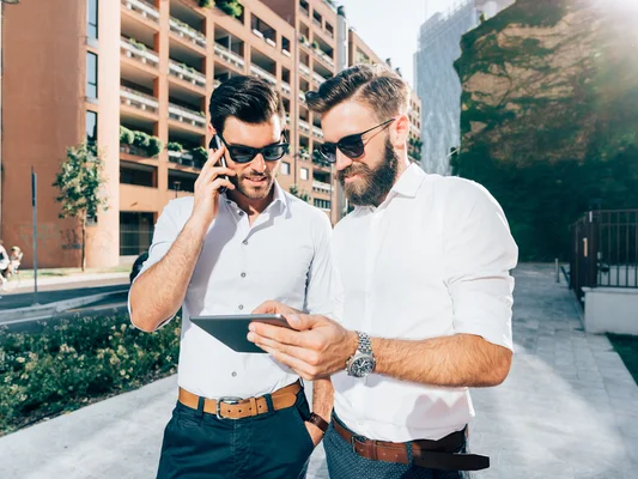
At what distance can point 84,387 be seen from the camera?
201 inches

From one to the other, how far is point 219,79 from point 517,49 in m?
23.7

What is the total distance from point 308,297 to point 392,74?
48.4 inches

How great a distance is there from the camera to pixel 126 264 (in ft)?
91.5

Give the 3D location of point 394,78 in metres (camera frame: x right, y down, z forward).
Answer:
(0.34, -0.73, 2.03)

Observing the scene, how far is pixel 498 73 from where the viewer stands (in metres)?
31.7

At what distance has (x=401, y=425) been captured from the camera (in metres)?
1.71

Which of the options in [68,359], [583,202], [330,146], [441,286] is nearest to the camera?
[441,286]

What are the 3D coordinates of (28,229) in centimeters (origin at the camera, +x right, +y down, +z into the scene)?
(-1555, -54, 2352)

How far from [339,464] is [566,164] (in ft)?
106

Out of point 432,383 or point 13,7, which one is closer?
point 432,383

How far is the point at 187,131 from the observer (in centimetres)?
3385

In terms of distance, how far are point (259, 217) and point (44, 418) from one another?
395cm

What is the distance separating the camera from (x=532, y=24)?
30909 mm

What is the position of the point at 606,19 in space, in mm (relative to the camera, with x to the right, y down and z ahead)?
(18543, -14193, 29119)

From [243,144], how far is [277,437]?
148 cm

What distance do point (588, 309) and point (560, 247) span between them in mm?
22302

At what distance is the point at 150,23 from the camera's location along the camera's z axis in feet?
98.1

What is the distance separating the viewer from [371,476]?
1736 mm

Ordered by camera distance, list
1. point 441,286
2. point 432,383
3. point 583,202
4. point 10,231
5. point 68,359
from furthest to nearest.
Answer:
point 583,202 > point 10,231 > point 68,359 > point 441,286 > point 432,383

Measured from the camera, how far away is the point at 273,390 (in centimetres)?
224

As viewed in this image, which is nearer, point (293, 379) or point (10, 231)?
point (293, 379)

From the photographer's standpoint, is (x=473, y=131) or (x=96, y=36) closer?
(x=96, y=36)
